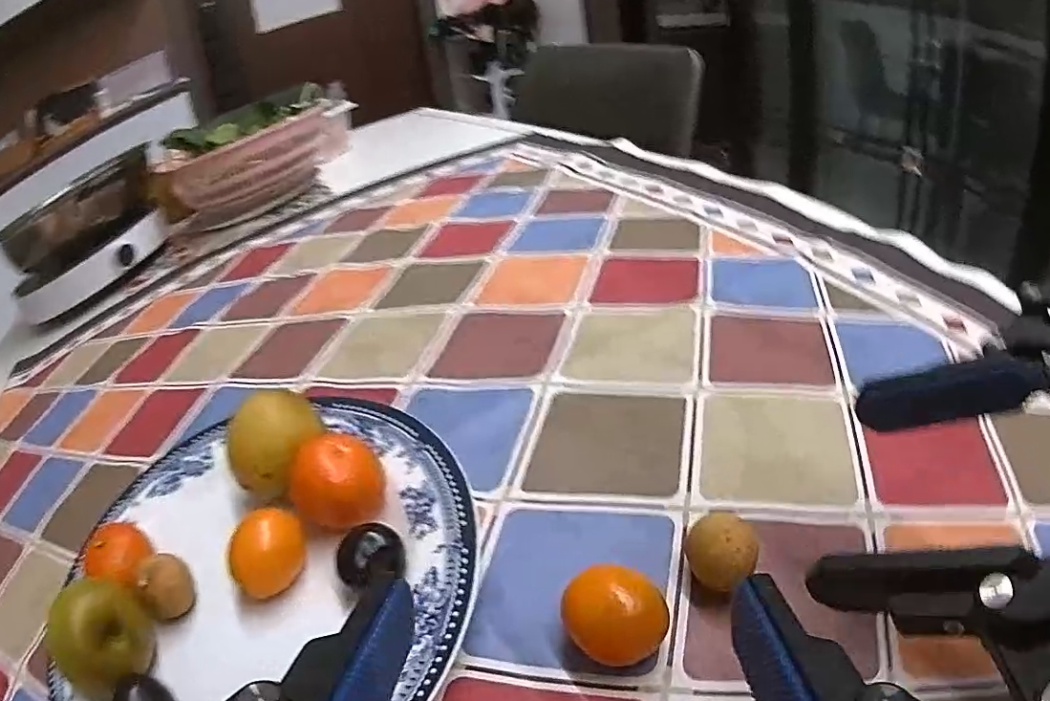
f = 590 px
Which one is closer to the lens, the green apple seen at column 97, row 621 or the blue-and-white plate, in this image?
the green apple
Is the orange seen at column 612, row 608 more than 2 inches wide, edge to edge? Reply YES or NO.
NO
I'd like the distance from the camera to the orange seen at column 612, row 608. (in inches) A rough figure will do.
approximately 7 inches
